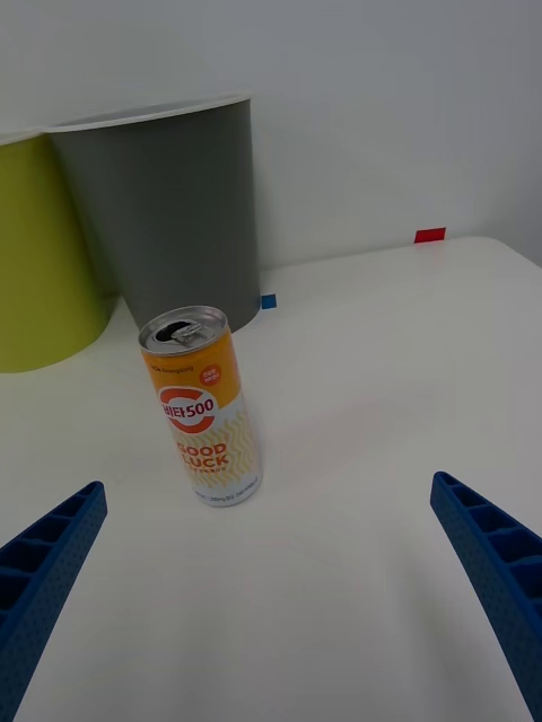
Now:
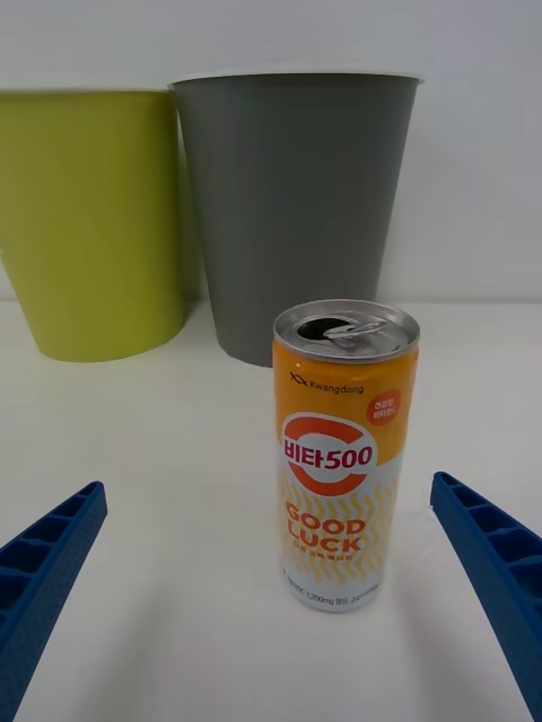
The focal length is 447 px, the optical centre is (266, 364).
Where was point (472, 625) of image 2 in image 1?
[315, 494]
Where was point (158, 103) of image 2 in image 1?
[37, 145]
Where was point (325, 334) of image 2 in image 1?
[172, 335]
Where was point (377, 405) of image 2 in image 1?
[205, 374]
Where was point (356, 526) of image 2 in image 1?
[220, 448]
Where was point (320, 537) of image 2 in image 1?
[201, 459]
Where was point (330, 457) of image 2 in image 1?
[188, 410]
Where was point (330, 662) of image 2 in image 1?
[226, 534]
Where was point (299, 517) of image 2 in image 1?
[186, 450]
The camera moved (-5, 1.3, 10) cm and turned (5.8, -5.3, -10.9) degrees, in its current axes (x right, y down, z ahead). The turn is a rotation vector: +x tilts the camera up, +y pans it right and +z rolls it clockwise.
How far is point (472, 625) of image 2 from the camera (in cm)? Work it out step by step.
Match in image 1: (315, 494)
Lens distortion: too large to triangulate
Depth by eye: about 19.3 cm
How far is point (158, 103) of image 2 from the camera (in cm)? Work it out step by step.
Match in image 1: (37, 145)
Lens distortion: small
Without the rotation = (37, 145) rotated by (-5.8, 5.3, 10.9) degrees = (133, 173)
Parallax in y = 173 - 103 = 70 px
Pixels from centre = 173 - 364 = -191 px
Depth = (focal length * move down - pixels from centre * move ahead) / parallax = (447 * 1.3 - (-191) * 10) / 70 = (581.1 - (-1910)) / 70 = 2491.1 / 70 = 35.6 cm
